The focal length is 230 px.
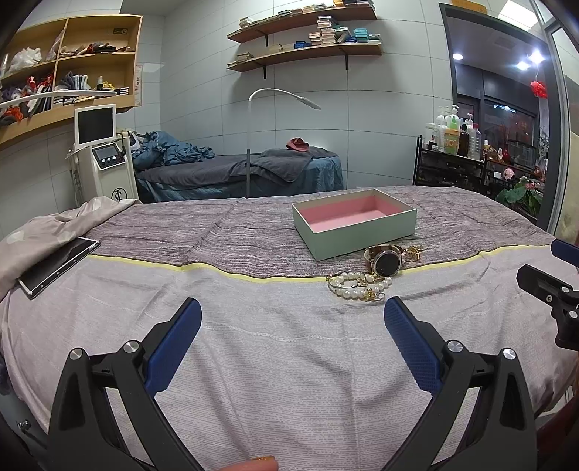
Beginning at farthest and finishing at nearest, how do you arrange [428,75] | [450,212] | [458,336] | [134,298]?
1. [428,75]
2. [450,212]
3. [134,298]
4. [458,336]

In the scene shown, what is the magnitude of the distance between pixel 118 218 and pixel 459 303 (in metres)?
0.79

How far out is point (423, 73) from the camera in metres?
1.00

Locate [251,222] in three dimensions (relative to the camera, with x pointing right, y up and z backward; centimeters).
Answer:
(-8.6, 2.9, -50.3)

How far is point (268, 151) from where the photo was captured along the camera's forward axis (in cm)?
115.7

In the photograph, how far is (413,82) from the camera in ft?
3.53

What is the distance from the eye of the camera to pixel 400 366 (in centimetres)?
16.0

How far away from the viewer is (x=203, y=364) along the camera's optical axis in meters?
0.18

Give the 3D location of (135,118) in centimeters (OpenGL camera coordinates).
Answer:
(-185.3, 138.7, -198.7)

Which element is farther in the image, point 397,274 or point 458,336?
point 397,274

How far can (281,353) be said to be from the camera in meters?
0.20

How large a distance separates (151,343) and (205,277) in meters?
0.25

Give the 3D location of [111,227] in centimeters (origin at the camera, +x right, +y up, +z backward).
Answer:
(-49.8, 2.1, -49.1)

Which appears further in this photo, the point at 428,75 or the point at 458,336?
the point at 428,75

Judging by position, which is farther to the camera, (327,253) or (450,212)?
(450,212)

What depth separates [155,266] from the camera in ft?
1.10

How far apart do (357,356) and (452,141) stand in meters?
1.07

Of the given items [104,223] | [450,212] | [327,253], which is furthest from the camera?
[104,223]

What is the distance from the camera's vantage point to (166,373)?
2.53 inches

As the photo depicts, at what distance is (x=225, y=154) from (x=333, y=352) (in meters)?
2.13

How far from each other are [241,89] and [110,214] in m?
1.66

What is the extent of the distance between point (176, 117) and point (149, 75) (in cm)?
81.1

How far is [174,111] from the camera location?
213.5cm
